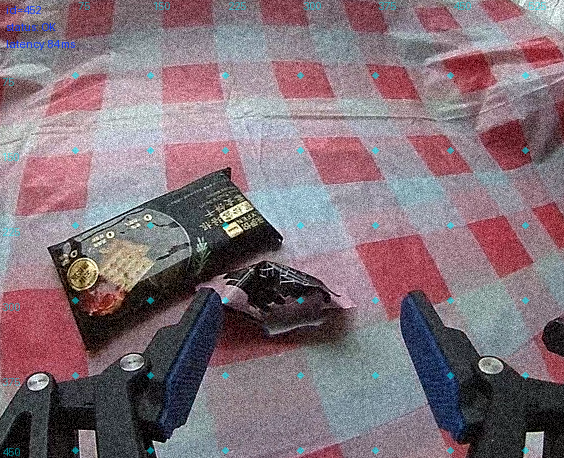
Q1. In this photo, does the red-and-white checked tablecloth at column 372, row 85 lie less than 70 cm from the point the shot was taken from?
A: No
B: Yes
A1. B

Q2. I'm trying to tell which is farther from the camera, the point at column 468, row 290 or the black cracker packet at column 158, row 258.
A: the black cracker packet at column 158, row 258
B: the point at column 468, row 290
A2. B

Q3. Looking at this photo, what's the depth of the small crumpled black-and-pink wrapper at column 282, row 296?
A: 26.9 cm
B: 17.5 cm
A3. B

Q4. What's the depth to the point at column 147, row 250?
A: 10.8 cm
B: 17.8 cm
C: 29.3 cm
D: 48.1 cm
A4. B

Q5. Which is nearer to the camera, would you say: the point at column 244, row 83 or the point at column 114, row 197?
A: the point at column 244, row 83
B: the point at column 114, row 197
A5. B

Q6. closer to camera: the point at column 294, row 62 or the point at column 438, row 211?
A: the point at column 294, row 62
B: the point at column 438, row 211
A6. B

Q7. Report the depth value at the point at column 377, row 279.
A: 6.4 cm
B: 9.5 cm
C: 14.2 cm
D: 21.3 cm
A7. D

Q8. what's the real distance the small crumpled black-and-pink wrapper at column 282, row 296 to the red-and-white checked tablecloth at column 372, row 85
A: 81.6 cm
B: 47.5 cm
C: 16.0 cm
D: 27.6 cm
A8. D

